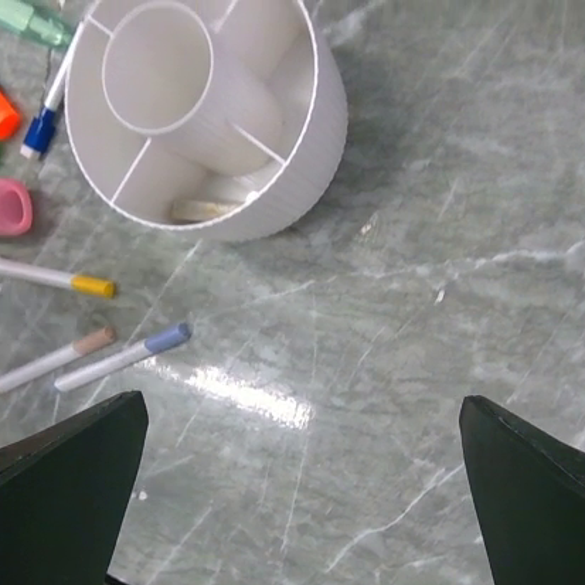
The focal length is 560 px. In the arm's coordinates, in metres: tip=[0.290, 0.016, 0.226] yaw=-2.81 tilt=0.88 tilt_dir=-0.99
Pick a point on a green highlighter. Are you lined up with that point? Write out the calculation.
Green highlighter: pixel (55, 36)
Spot straight below the gripper: (414, 356)
Error right in the picture: about -0.262 m
Error up in the picture: about 0.236 m
Picture right, in the arm's axes = (cos(yaw), sin(yaw)) = (cos(-2.81), sin(-2.81)) = (-0.946, -0.326)
Picture up, in the arm's axes = (-sin(yaw), cos(yaw)) = (0.326, -0.946)
Move = error right * picture right + error up * picture up = -0.262 * (-0.946, -0.326) + 0.236 * (0.326, -0.946) = (0.325, -0.138) m
New position = tip + move = (0.290, 0.016) + (0.325, -0.138) = (0.615, -0.122) m
Distance to move = sqrt(0.325^2 + (-0.138)^2) = 0.353 m
Lined up (within 0.02 m)? 0.353 >= 0.02, so no
